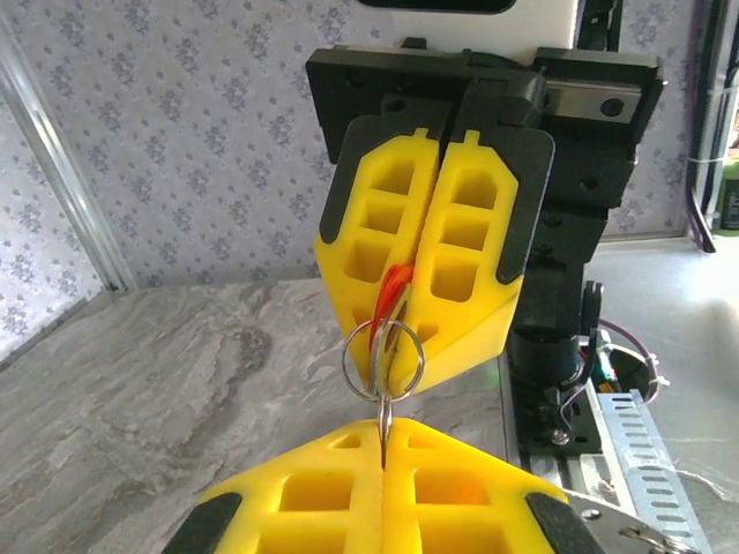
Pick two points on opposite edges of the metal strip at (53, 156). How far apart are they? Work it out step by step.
Actual size ≈ 5.5 cm
Edge pixels: (39, 164), (69, 149)
Size in pixels = √((69 - 39)² + (164 - 149)²) = 34 px
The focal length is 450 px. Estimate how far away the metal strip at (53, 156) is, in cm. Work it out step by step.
Depth = focal length × actual size / size in pixels = 450 × 5.5 / 34 = 72.8 cm
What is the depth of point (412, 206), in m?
0.113
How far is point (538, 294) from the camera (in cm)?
38.0
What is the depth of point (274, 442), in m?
0.454
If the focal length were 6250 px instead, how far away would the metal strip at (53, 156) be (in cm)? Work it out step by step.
Depth = focal length × actual size / size in pixels = 6250 × 5.5 / 34 = 1011.0 cm
